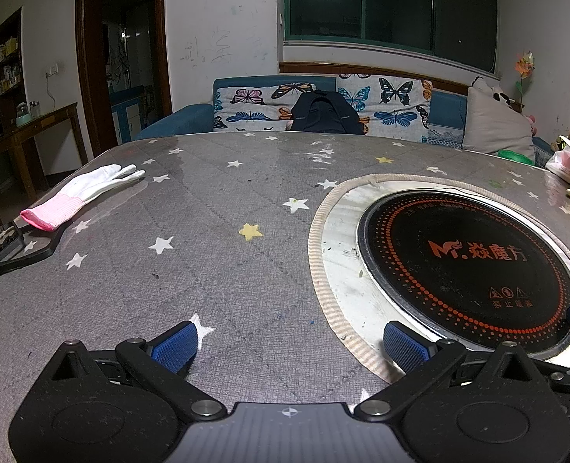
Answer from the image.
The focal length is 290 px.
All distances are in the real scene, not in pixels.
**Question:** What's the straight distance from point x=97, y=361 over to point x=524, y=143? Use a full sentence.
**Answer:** The direct distance between point x=97, y=361 and point x=524, y=143 works out to 228.5 cm.

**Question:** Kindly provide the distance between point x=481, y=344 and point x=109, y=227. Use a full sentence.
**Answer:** The real-world distance between point x=481, y=344 and point x=109, y=227 is approximately 33.2 cm.

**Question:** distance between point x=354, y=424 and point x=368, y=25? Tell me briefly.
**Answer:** Straight-line distance, point x=354, y=424 to point x=368, y=25: 284.0 cm.

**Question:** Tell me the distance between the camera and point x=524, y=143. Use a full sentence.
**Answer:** Point x=524, y=143 lies at roughly 142.4 cm from the camera.

